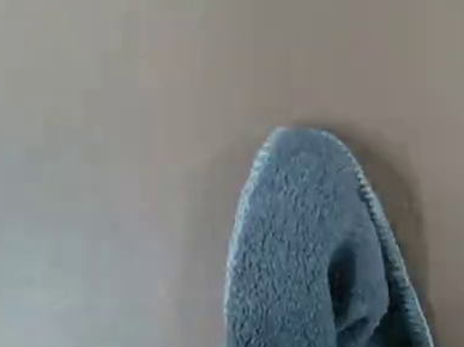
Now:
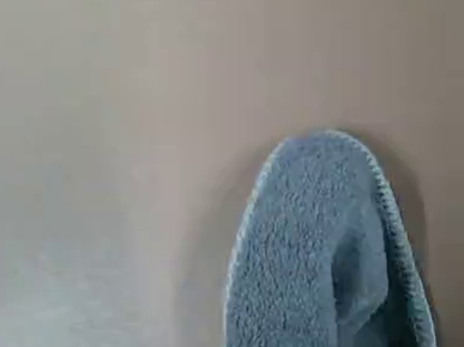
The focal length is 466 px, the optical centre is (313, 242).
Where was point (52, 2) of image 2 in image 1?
out of view
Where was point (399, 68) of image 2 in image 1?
[212, 51]
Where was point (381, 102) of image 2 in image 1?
[195, 85]
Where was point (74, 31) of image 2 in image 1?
out of view
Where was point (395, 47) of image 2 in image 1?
[207, 28]
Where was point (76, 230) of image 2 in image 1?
out of view
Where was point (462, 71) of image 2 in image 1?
[275, 53]
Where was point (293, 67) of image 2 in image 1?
[105, 50]
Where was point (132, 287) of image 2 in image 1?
out of view
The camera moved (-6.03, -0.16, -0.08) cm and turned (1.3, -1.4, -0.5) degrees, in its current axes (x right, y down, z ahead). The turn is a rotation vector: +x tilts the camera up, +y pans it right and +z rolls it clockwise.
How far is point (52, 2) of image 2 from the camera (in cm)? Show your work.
In image 1: out of view, so can't triangulate
Depth by eye ≈ 16.7 cm
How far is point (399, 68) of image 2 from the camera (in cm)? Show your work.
In image 1: (212, 51)
Lens distortion: small
Without the rotation = (212, 51) rotated by (-1.3, 1.4, 0.5) degrees = (226, 63)
Parallax in x = 226 − 399 = -173 px
Pixels from centre = 226 − 313 = -87 px
Depth = (focal length × move right − pixels from centre × move ahead) ÷ parallax = (466 × (-6.03) − (-87) × (-0.08)) ÷ (-173) = (-2809.98 − 6.96) ÷ (-173) = -2816.94 ÷ (-173) = 16.3 cm
